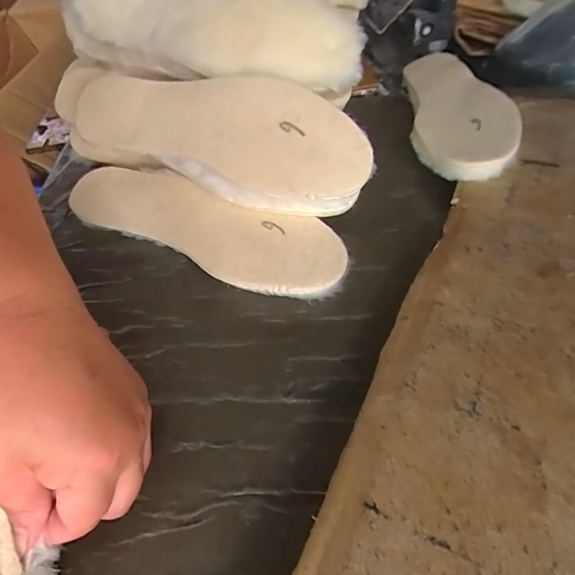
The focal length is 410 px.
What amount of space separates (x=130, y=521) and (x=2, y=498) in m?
0.08

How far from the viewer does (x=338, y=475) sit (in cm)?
20.0

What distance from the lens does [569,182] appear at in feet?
1.14

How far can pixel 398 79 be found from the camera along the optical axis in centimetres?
55.6

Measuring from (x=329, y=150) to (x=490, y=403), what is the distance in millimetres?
212

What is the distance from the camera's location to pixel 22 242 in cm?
22.1

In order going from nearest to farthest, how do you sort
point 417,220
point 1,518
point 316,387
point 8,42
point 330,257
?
point 1,518, point 316,387, point 330,257, point 417,220, point 8,42

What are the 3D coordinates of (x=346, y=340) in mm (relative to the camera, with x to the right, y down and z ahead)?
(44, 40, 306)

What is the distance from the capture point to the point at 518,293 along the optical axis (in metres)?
0.27

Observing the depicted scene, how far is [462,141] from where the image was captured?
383 millimetres

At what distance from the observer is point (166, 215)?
37.4 centimetres

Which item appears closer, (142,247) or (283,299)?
(283,299)

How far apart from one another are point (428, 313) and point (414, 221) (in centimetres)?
14.3

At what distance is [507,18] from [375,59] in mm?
178

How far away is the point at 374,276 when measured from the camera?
342mm

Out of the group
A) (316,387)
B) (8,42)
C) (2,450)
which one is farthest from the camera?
(8,42)

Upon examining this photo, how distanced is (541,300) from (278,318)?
0.596 feet

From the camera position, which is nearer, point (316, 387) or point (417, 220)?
point (316, 387)

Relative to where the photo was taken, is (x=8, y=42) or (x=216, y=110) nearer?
(x=216, y=110)

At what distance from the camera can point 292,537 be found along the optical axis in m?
0.23

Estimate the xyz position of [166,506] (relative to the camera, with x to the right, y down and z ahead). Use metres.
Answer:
(-0.072, 0.130, 0.242)

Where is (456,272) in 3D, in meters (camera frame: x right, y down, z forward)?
(0.120, -0.010, 0.287)

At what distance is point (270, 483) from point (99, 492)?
101 millimetres
